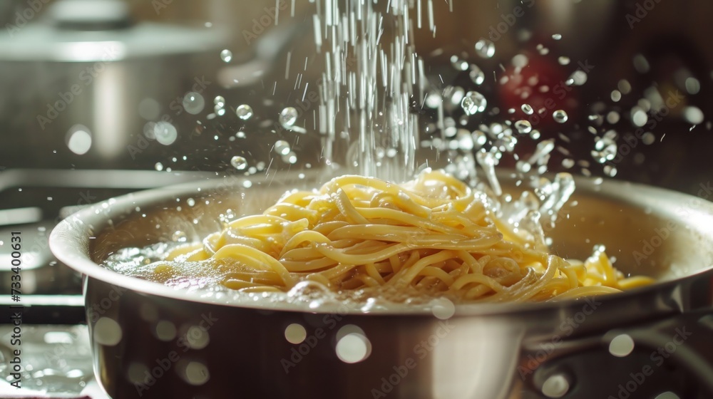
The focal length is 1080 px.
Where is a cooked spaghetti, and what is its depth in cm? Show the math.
Pixel: (393, 246)
Edge pixels: (155, 264), (650, 278)
Span in the image = sqrt((650 - 155)^2 + (278 - 264)^2) = 495 px
Actual span ≈ 17.5 cm
Depth = focal length * actual span / span in the image = 1080 * 17.5 / 495 = 38.2 cm
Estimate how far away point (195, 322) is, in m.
0.33
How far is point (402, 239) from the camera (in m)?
0.38
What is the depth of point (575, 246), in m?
0.41
